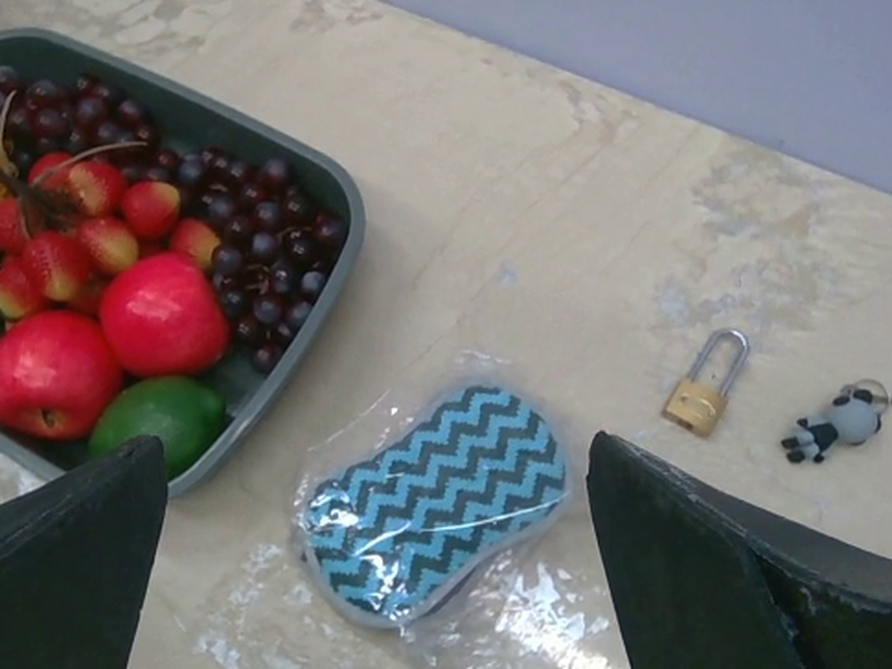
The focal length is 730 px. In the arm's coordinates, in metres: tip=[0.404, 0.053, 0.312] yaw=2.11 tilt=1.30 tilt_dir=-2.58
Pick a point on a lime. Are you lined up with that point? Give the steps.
Lime: pixel (173, 408)
Spot straight below the gripper: (413, 592)
Offset right in the picture ≈ -0.132 m
Offset up in the picture ≈ 0.099 m
Picture right, in the arm's axes = (cos(yaw), sin(yaw)) = (cos(2.11), sin(2.11)) = (-0.513, 0.858)
Picture up, in the arm's axes = (-sin(yaw), cos(yaw)) = (-0.858, -0.513)
Move = offset right × picture right + offset up × picture up = -0.132 × (-0.513, 0.858) + 0.099 × (-0.858, -0.513) = (-0.017, -0.164) m
New position = tip + move = (0.404, 0.053) + (-0.017, -0.164) = (0.387, -0.111) m
Length of the move = √((-0.017)² + (-0.164)²) = 0.165 m
Lined up (within 0.02 m)? 0.165 ≥ 0.02, so no
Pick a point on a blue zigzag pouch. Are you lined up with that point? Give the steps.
Blue zigzag pouch: pixel (471, 482)
Spot straight below the gripper: (413, 592)
Offset right in the picture ≈ 0.032 m
Offset up in the picture ≈ 0.055 m
Picture right, in the arm's axes = (cos(yaw), sin(yaw)) = (cos(2.11), sin(2.11)) = (-0.513, 0.858)
Picture up, in the arm's axes = (-sin(yaw), cos(yaw)) = (-0.858, -0.513)
Move = offset right × picture right + offset up × picture up = 0.032 × (-0.513, 0.858) + 0.055 × (-0.858, -0.513) = (-0.064, -0.001) m
New position = tip + move = (0.404, 0.053) + (-0.064, -0.001) = (0.340, 0.052) m
Length of the move = √((-0.064)² + (-0.001)²) = 0.064 m
Lined up (within 0.02 m)? 0.064 ≥ 0.02, so no
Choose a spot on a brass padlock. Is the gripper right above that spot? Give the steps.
Brass padlock: pixel (696, 403)
Spot straight below the gripper: (413, 592)
Offset right in the picture ≈ 0.171 m
Offset up in the picture ≈ 0.112 m
Picture right, in the arm's axes = (cos(yaw), sin(yaw)) = (cos(2.11), sin(2.11)) = (-0.513, 0.858)
Picture up, in the arm's axes = (-sin(yaw), cos(yaw)) = (-0.858, -0.513)
Move = offset right × picture right + offset up × picture up = 0.171 × (-0.513, 0.858) + 0.112 × (-0.858, -0.513) = (-0.184, 0.089) m
New position = tip + move = (0.404, 0.053) + (-0.184, 0.089) = (0.220, 0.142) m
Length of the move = √((-0.184)² + 0.089²) = 0.204 m
Lined up (within 0.02 m)? 0.204 ≥ 0.02, so no
